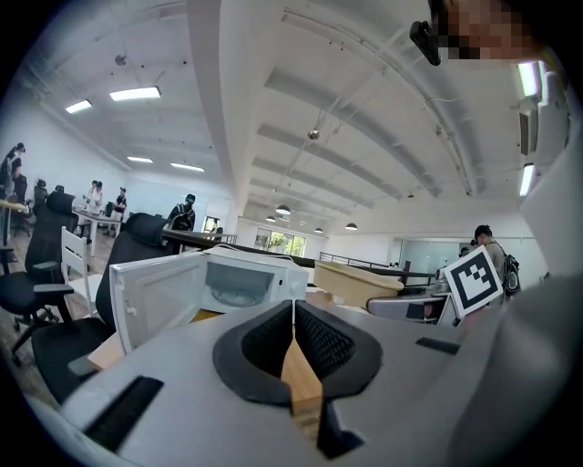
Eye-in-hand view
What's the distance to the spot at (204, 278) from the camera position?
I'd estimate 0.49 metres.
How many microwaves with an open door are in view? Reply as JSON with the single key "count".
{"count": 1}
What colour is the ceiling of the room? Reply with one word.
White
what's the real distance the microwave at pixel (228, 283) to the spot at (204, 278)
They're about 0.20 metres apart.
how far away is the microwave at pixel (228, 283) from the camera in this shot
I'd estimate 0.67 metres.
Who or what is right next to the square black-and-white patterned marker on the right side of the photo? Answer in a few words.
A person wearing a backpack
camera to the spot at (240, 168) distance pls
It's roughly 2.88 metres from the lens.
